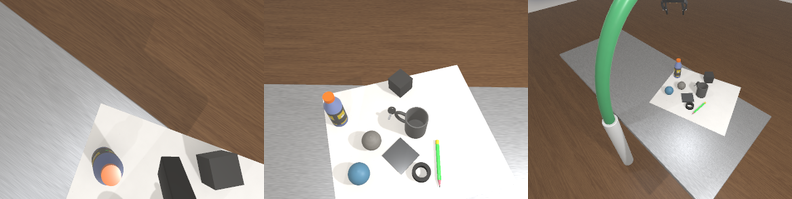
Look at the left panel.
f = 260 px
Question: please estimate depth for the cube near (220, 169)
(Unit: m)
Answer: 0.515

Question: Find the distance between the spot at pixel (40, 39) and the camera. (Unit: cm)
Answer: 52.1

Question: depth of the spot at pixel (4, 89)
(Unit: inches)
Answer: 19.7

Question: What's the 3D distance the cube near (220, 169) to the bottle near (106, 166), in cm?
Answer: 23.6

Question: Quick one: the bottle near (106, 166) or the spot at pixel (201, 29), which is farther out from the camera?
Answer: spot at pixel (201, 29)

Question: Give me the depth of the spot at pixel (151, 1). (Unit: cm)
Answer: 123.0

